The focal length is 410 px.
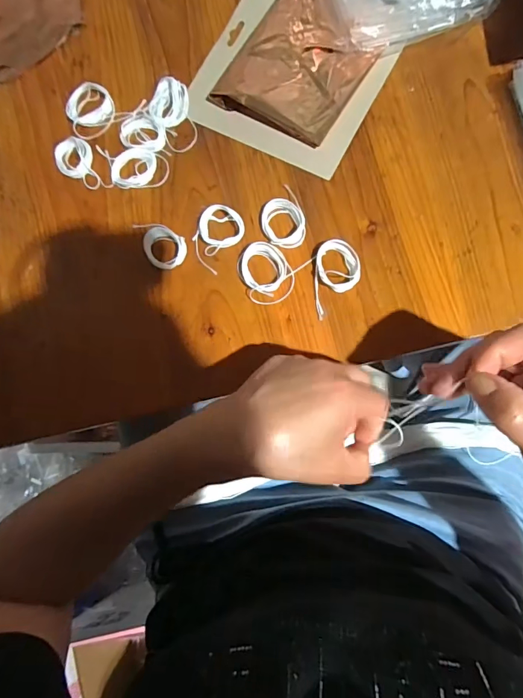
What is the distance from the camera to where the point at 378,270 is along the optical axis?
344mm

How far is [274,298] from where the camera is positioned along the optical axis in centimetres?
35.2

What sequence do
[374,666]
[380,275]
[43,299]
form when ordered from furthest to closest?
[43,299]
[380,275]
[374,666]

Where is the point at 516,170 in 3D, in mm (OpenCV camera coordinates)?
(209, -146, 339)

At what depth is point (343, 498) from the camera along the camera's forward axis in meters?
0.437

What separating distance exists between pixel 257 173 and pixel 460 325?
217mm

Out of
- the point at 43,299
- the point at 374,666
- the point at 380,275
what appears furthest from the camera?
the point at 43,299

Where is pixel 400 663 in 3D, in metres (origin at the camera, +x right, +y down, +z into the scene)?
(0.080, 0.181, 0.237)

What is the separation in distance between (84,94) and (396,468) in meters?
0.515

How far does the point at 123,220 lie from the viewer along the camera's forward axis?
0.381 metres

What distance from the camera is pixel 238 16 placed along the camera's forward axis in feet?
1.294

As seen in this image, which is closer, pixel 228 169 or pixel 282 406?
pixel 282 406

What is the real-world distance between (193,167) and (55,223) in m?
0.140

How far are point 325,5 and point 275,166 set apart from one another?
0.497ft

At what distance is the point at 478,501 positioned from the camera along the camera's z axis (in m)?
0.451

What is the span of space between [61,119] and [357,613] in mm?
495

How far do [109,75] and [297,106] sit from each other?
191mm

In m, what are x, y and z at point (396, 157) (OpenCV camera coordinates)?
(0.116, -0.165, 0.357)

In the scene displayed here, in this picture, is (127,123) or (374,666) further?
(127,123)

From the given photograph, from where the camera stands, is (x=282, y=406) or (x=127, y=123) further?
(x=127, y=123)

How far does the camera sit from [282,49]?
368 millimetres

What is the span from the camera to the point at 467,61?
0.359 metres

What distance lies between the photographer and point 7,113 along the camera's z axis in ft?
1.339
